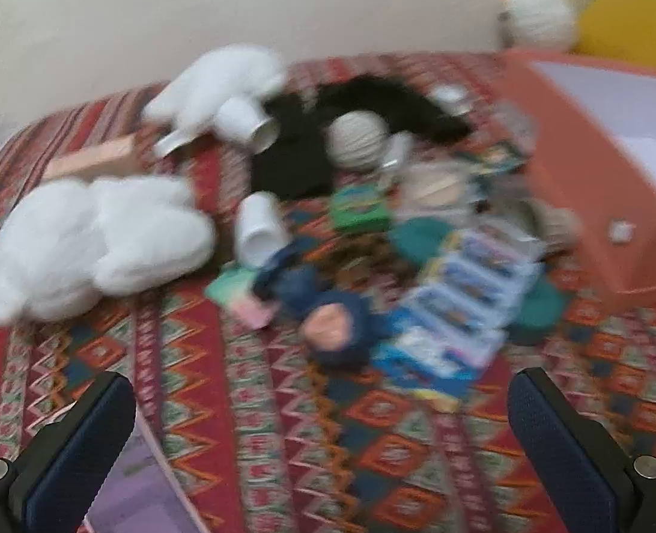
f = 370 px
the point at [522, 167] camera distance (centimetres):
39.2
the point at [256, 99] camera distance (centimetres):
51.8
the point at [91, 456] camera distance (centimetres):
7.2
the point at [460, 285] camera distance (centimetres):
28.2
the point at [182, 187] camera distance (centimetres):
34.6
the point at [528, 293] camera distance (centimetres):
27.2
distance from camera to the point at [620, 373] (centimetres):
23.2
